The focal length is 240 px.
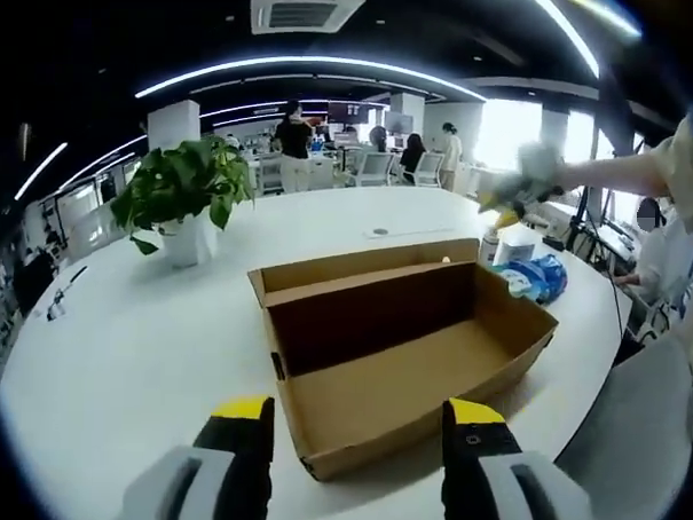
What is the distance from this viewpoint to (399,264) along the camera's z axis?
1.473 ft

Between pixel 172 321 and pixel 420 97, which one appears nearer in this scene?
pixel 172 321

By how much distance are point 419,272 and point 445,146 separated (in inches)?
134.90

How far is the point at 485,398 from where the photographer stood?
7.09 inches

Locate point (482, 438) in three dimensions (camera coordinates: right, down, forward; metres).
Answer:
(0.050, 0.064, 0.060)

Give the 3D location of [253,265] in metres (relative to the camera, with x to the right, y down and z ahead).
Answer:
(-0.197, 0.007, 0.488)

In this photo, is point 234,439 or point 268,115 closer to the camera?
point 234,439

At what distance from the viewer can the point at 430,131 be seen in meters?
5.170

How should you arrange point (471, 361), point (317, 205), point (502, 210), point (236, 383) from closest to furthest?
point (236, 383)
point (471, 361)
point (502, 210)
point (317, 205)

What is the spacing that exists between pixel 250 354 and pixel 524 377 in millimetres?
368

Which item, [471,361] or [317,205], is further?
[317,205]

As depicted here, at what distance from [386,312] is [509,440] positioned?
23.0 cm

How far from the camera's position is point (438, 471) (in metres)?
0.146

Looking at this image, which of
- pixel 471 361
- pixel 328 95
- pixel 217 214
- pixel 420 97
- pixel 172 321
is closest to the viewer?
pixel 471 361

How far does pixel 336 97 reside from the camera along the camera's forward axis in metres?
5.323

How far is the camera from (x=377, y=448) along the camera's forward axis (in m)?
0.132

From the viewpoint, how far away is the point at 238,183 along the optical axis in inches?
19.67

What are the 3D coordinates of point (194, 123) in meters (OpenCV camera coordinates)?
(-3.378, -3.154, 3.943)

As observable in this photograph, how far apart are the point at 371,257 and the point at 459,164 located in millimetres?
3798

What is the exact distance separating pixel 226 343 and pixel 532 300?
408 mm

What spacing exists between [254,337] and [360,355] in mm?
149

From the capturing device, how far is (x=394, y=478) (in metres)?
0.146

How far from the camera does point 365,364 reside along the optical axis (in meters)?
0.266
